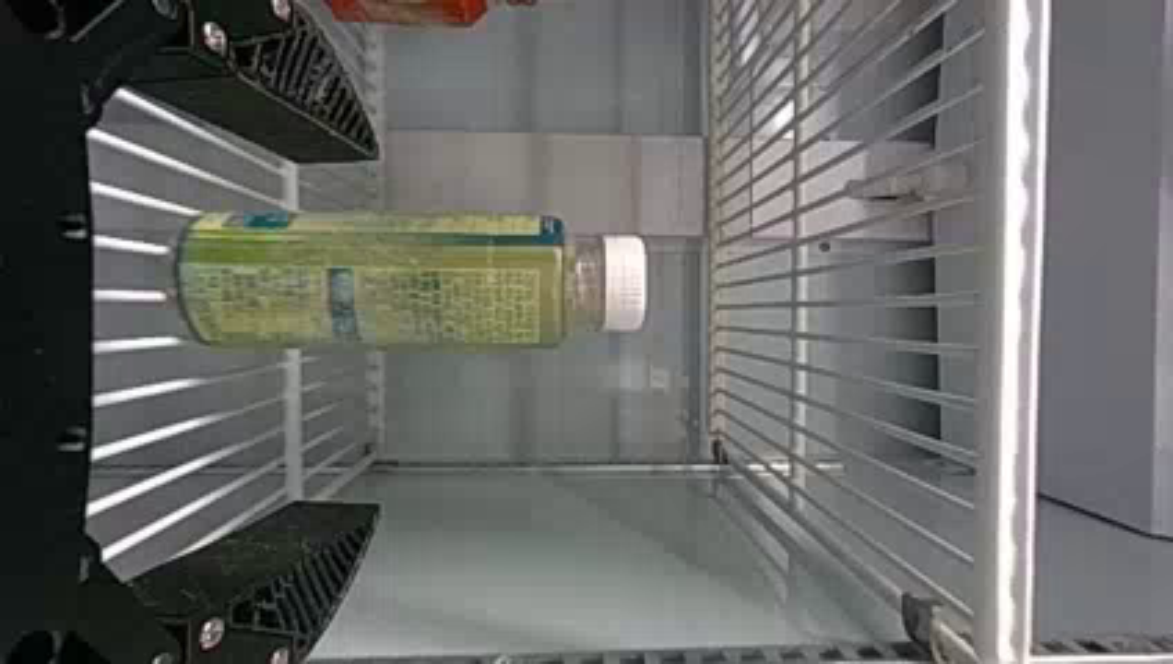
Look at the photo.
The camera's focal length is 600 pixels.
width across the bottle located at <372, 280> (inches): 2.0
